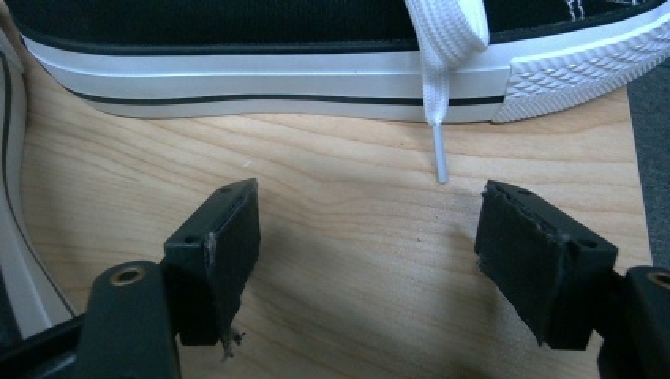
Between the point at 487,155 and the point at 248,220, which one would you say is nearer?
the point at 248,220

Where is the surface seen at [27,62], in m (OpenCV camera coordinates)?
(-0.134, -0.055, 0.149)

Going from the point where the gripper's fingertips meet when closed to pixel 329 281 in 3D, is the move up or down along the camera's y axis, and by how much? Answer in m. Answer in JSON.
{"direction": "down", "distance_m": 0.022}

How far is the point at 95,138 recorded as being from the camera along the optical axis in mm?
129

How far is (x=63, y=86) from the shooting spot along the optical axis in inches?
4.77

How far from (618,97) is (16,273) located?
212 millimetres

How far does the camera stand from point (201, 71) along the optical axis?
11.0 cm

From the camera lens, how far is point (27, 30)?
0.349ft

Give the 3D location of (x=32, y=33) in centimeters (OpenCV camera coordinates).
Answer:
(-9.4, -4.8, 10.6)

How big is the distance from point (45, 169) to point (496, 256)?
0.151 metres

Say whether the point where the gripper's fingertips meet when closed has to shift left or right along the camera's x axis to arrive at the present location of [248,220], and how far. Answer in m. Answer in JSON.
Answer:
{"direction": "left", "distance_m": 0.030}

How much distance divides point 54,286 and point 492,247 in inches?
4.81

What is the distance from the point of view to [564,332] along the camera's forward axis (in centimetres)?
6.7

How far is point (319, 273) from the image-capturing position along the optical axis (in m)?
0.106

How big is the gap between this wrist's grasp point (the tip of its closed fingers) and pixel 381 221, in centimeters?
0.8

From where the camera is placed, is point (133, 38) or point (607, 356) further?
point (133, 38)

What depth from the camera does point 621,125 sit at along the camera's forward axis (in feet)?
0.423

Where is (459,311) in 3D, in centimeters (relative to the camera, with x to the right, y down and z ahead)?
(3.6, 3.6, 10.0)

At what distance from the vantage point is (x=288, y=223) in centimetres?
11.3

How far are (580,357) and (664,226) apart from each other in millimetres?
960

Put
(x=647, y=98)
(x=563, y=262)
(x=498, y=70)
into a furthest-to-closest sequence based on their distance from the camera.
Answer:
(x=647, y=98), (x=498, y=70), (x=563, y=262)

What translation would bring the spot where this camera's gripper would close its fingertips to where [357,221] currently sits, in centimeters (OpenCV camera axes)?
(-0.1, 0.4, 0.1)

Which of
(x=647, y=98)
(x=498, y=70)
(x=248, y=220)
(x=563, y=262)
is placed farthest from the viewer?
(x=647, y=98)

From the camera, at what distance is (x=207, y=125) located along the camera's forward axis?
13.1 centimetres

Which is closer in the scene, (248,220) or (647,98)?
(248,220)
